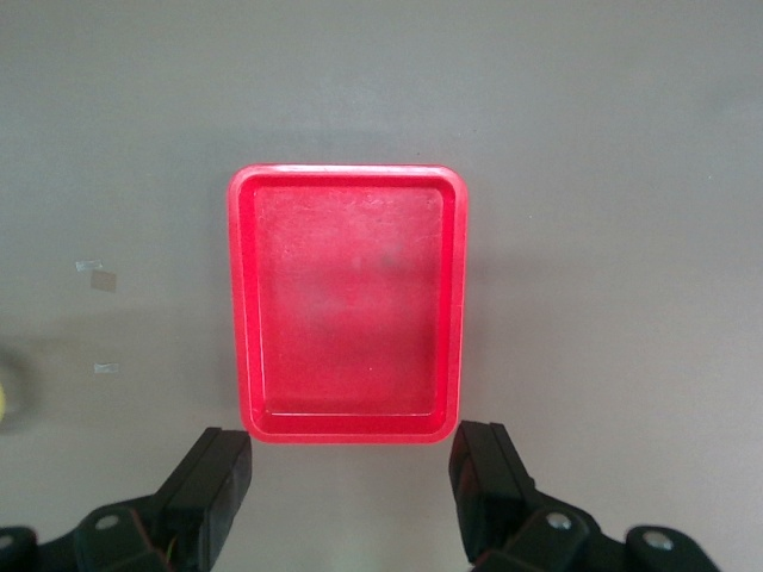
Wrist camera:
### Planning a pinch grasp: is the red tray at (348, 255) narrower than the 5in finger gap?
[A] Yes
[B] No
[B] No

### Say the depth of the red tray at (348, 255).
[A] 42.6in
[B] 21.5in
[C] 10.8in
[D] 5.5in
[B] 21.5in

